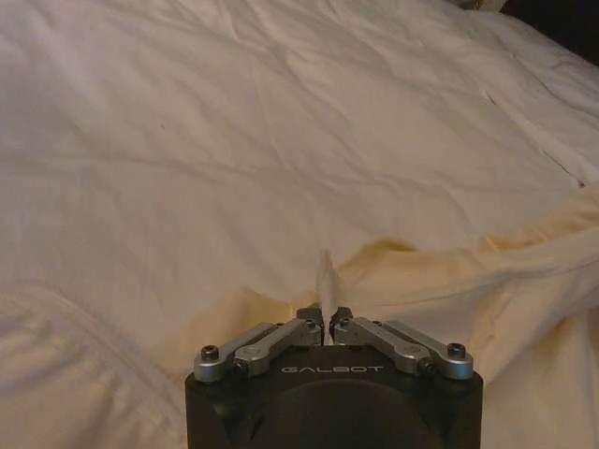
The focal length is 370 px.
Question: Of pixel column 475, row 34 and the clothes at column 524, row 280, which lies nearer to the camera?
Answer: The clothes at column 524, row 280

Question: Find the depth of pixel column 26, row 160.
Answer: Around 26.0 cm

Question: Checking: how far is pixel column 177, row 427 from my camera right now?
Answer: Around 18.5 cm

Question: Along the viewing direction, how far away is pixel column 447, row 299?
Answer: Around 26.0 cm

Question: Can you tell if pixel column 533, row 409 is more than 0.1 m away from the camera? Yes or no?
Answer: Yes

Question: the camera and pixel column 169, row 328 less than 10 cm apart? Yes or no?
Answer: No

